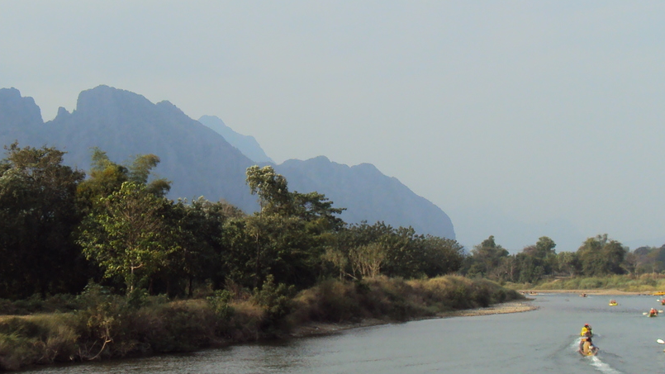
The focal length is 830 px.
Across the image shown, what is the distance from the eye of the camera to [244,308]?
6313cm

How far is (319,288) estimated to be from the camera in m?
76.9

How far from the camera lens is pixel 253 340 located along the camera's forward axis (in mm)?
62225

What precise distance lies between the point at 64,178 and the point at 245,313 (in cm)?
2196

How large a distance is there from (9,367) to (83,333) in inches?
251

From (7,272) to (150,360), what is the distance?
22601 millimetres

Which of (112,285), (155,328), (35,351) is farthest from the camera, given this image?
(112,285)

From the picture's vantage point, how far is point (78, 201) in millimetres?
69450

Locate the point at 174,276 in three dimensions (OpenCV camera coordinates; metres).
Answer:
(-13.79, 7.87, 71.03)

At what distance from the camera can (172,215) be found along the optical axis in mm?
68120

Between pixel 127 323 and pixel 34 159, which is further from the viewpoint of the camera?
pixel 34 159

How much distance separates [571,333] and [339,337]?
709 inches

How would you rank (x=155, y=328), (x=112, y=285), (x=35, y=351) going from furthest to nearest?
(x=112, y=285)
(x=155, y=328)
(x=35, y=351)

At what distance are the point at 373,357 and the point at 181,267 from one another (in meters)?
24.8

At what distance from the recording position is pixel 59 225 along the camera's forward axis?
6768 cm

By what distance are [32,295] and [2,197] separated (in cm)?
1062

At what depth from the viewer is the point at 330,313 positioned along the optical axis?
7799 cm

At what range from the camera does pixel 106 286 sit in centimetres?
6409

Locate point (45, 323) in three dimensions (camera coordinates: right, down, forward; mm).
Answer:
(-16716, 7951, 46906)

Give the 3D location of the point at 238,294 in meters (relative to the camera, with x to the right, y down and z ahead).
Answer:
(-7.81, 8.87, 67.47)

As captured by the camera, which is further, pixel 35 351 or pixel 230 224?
pixel 230 224

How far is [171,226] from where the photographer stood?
2578 inches

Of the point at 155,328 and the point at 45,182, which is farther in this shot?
the point at 45,182
